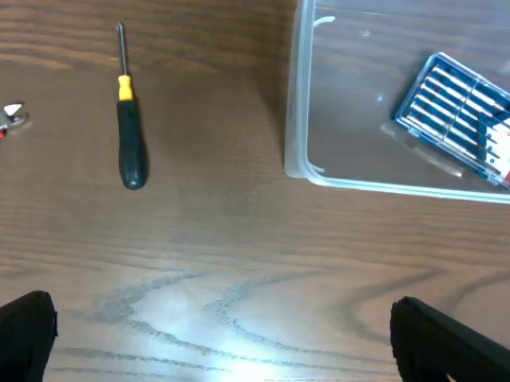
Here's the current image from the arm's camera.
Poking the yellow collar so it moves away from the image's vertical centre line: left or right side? right
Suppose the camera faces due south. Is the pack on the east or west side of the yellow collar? west
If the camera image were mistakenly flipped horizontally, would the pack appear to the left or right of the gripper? left
